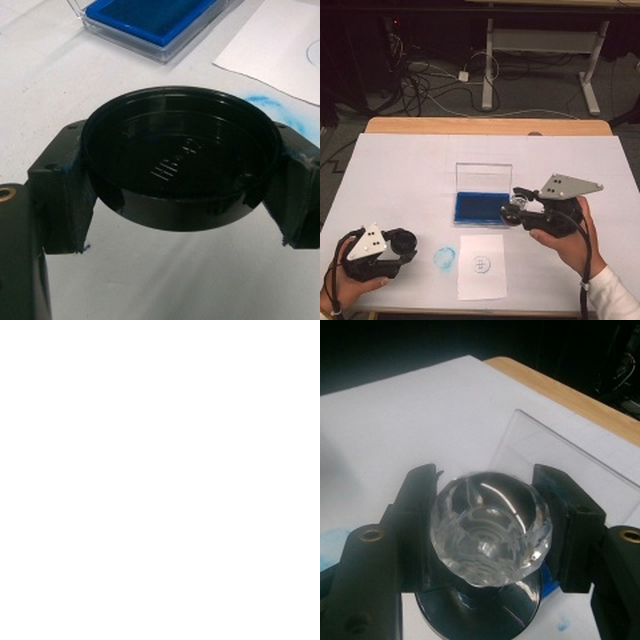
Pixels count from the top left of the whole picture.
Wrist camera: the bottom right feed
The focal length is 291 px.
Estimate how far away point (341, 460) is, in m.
0.36
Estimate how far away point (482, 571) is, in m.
0.08
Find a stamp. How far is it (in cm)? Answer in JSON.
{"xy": [488, 525], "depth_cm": 8.4}
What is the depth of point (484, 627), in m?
0.09
